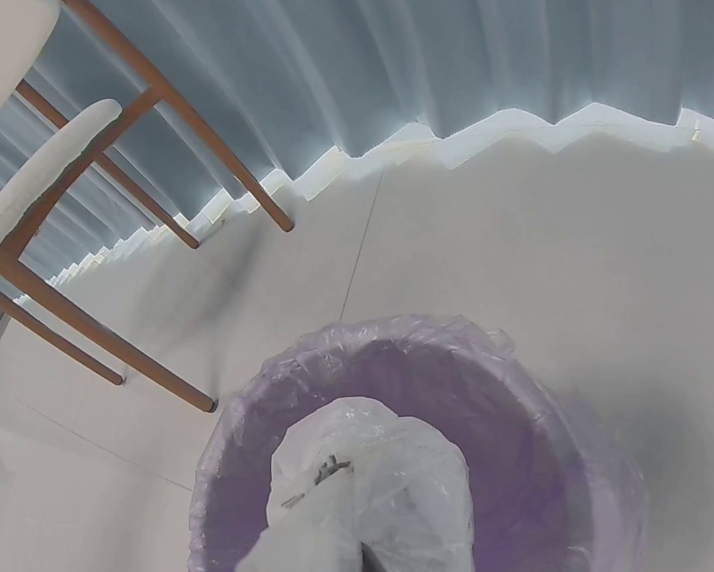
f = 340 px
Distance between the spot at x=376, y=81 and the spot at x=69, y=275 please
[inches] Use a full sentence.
The vector from the spot at x=376, y=81 to the spot at x=69, y=275 has a length of 70.2 in.

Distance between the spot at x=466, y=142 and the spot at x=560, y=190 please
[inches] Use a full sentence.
The vector from the spot at x=466, y=142 to the spot at x=560, y=190 has a length of 9.3 in.

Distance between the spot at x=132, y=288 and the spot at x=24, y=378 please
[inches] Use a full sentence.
The vector from the spot at x=132, y=288 to the spot at x=24, y=378 has a length of 33.2 in.

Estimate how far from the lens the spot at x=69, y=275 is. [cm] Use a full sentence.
Relative to the camera, the spot at x=69, y=275 sits at a depth of 150.4 cm.

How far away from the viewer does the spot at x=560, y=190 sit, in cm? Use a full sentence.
The distance between the lens and the spot at x=560, y=190 is 54.4 cm.

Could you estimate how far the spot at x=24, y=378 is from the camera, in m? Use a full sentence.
Along the camera's viewing axis, the spot at x=24, y=378 is 1.091 m out.

